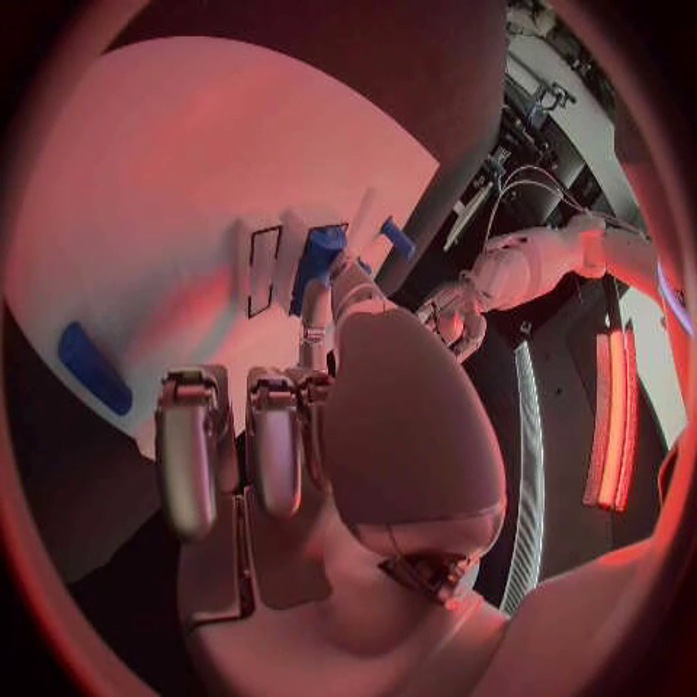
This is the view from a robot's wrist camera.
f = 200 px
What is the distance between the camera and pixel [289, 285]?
I'd estimate 13 centimeters.
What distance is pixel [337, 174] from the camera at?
Pixel [337, 174] sits about 11 centimeters away.
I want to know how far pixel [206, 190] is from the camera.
About 6 centimeters from the camera.
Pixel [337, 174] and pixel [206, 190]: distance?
My estimate is 9 centimeters.
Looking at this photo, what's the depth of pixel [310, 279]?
Looks like 13 centimeters.
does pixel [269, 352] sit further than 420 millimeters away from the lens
no
